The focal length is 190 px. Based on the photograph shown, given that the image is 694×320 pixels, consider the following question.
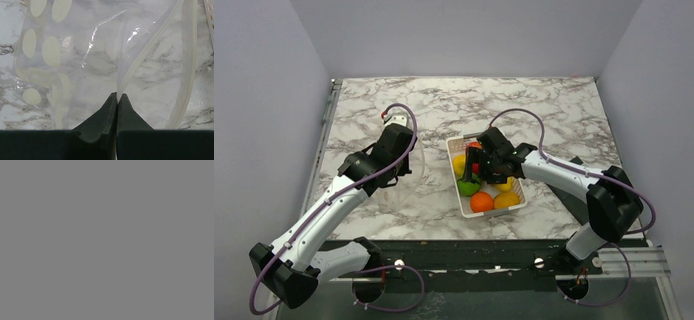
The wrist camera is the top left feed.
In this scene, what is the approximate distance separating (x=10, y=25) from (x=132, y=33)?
0.214m

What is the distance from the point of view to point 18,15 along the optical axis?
0.345 metres

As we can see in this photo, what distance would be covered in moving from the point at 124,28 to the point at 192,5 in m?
0.120

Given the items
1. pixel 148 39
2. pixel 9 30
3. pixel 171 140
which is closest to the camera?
pixel 171 140

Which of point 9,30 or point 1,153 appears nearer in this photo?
point 1,153

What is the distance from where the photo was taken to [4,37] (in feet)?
1.160

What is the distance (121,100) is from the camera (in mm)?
125

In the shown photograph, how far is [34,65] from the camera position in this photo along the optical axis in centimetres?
35.0

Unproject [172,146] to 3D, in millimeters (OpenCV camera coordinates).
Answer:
(11, 11, 31)

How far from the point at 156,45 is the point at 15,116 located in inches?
11.24

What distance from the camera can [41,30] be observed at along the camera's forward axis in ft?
1.116

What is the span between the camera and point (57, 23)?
1.095 feet

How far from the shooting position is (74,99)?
352 mm

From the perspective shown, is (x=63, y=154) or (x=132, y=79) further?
(x=132, y=79)

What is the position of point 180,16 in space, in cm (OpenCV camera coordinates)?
(12.4, -10.8, 30.9)

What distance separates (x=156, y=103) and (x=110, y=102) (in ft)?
0.768

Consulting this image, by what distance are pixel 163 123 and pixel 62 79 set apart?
19.5 cm

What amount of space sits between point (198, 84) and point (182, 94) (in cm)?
3.4

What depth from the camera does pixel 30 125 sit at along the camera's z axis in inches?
14.54

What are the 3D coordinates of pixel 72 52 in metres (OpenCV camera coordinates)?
(-0.059, -0.047, 0.340)

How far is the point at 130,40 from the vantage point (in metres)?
0.326

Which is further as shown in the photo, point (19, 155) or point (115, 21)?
point (115, 21)

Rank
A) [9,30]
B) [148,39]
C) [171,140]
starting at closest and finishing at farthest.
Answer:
[171,140] → [148,39] → [9,30]
